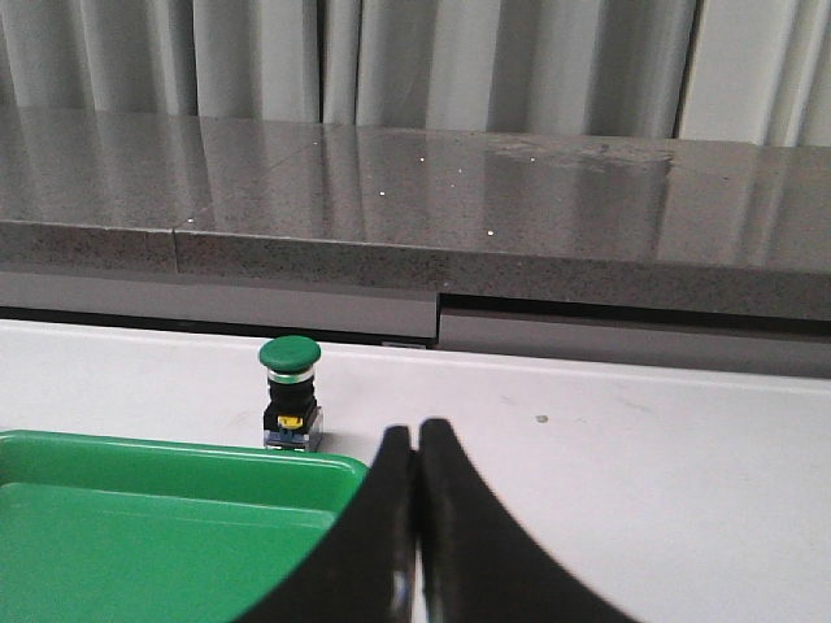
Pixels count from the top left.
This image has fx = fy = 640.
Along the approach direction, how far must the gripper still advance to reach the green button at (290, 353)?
About 25.7 cm along the axis.
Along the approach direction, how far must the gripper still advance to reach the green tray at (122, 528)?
About 19.2 cm along the axis.
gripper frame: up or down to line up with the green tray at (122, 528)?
Move down.
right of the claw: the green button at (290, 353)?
nope
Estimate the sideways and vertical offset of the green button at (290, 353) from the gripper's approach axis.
Move 8.0 cm left and 10.0 cm down.
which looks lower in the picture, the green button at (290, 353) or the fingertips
The fingertips are lower in the picture.
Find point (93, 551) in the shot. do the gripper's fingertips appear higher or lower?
In the shot, the gripper's fingertips appear higher than point (93, 551).
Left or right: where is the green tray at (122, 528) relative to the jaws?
It's left for the green tray at (122, 528).
